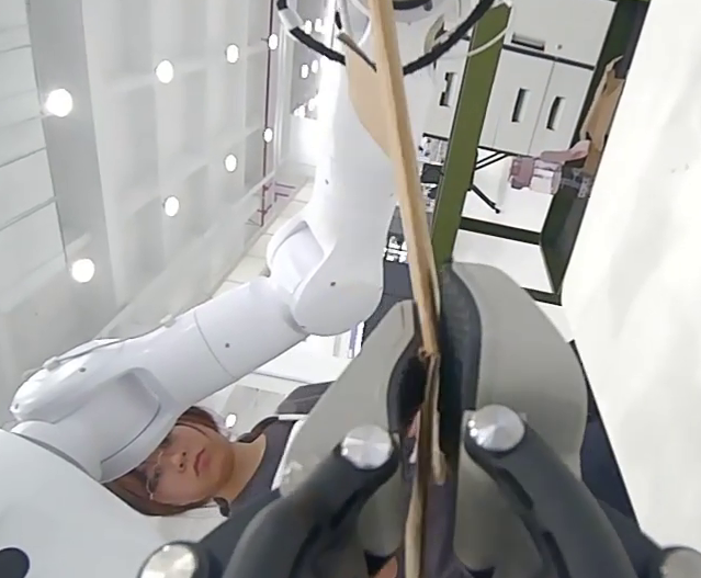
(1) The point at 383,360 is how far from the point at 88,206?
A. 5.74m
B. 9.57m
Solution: A. 5.74m
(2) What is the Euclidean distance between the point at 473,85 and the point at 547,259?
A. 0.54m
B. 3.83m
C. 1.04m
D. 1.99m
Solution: A. 0.54m
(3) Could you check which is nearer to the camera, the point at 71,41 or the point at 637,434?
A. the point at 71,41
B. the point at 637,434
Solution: B. the point at 637,434
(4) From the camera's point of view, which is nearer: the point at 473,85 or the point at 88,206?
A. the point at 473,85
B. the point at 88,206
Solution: A. the point at 473,85
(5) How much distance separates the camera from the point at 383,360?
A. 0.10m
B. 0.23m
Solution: A. 0.10m
